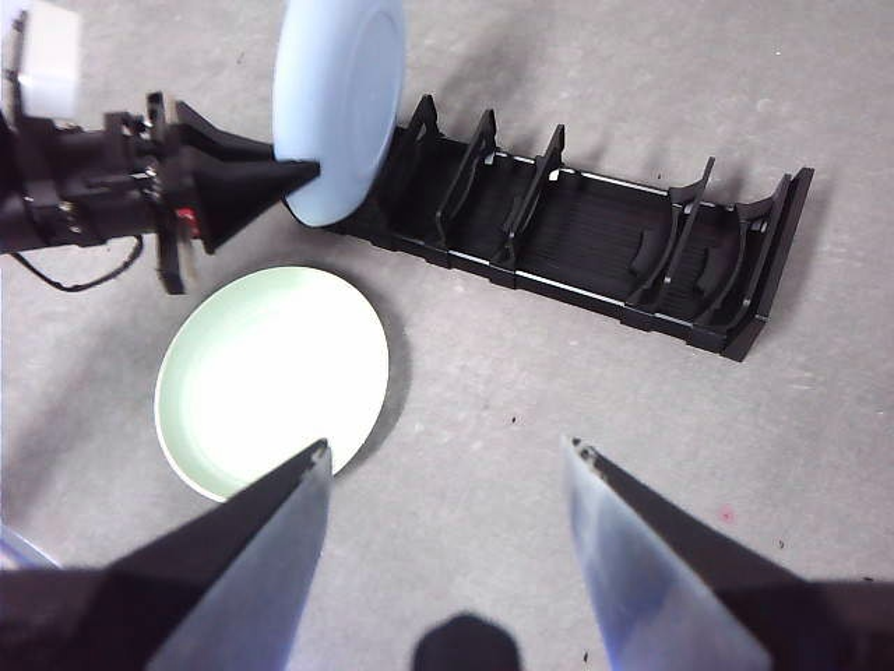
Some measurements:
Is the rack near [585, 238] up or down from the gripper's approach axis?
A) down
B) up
A)
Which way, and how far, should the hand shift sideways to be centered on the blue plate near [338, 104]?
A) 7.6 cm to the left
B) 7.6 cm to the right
A)
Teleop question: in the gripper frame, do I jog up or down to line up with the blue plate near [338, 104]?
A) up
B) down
A)
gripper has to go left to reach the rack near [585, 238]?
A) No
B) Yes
A)
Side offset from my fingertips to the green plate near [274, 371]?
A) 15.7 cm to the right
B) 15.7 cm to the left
B)
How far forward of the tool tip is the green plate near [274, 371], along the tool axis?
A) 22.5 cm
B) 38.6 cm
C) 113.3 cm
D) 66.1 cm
B)
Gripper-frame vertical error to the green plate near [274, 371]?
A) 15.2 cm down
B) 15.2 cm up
A)
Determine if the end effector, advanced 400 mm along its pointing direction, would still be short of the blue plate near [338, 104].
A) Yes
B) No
B)
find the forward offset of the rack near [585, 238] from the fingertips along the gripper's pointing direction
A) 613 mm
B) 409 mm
B)
